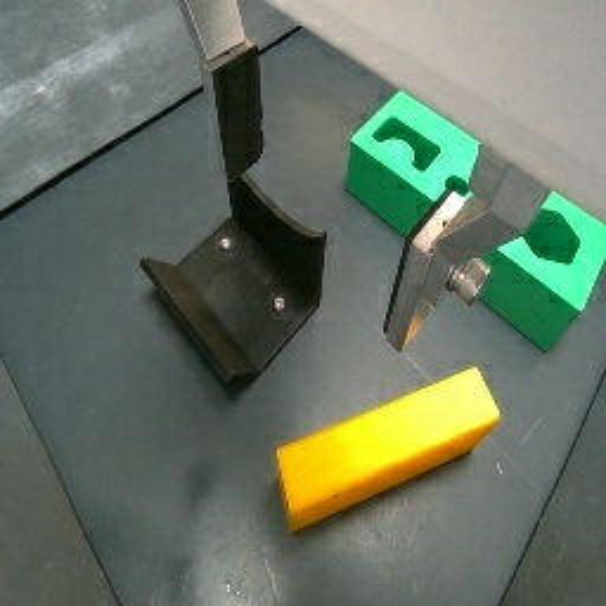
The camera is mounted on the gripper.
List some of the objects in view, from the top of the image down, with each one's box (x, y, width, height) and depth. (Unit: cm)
- green block with holes: [346, 92, 132, 145], 36.2 cm
- black metal bracket: [142, 175, 185, 206], 34.7 cm
- green block with holes: [481, 194, 125, 156], 30.0 cm
- yellow rectangular block: [277, 367, 222, 163], 23.1 cm

